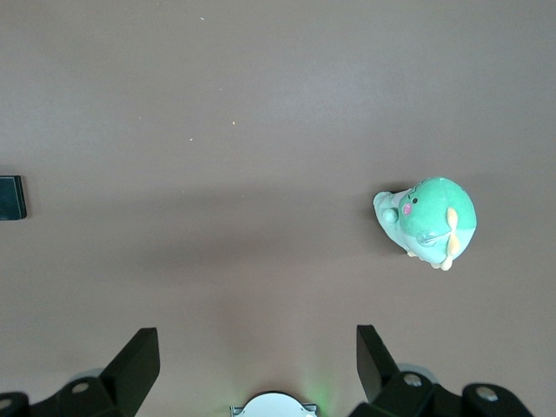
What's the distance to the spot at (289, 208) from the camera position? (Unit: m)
Approx. 0.630 m.

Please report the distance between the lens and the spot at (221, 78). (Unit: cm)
Approx. 58.1 cm.

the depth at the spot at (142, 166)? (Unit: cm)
Approx. 61.8 cm.

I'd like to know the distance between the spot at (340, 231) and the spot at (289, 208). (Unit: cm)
Approx. 10.7 cm.

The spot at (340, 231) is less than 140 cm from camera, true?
Yes.

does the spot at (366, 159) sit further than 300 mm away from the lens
Yes.

